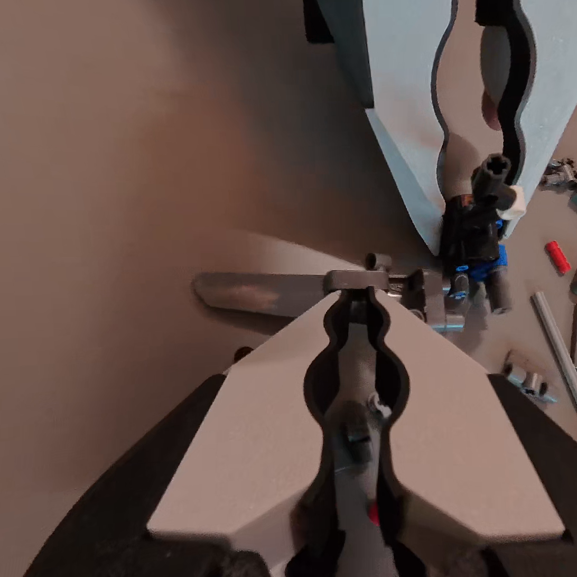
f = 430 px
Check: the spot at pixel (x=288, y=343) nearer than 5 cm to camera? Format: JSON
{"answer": false}

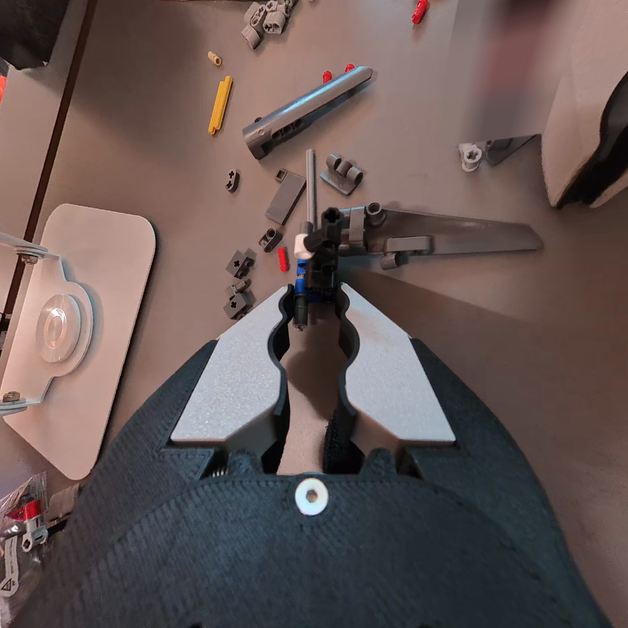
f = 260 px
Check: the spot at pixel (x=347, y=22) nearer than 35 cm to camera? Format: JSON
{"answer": true}

